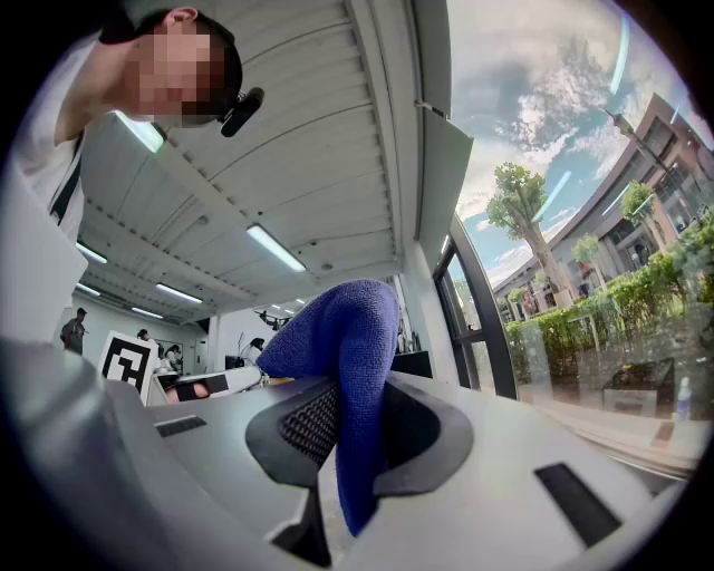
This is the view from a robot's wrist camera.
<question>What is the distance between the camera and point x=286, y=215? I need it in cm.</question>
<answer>208 cm.</answer>
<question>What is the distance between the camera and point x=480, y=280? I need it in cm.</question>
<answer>110 cm.</answer>
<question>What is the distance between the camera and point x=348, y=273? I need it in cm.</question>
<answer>382 cm.</answer>
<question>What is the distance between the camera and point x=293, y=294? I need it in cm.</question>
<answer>397 cm.</answer>
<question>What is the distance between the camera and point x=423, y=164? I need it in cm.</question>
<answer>136 cm.</answer>
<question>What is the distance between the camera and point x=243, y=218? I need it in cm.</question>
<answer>189 cm.</answer>
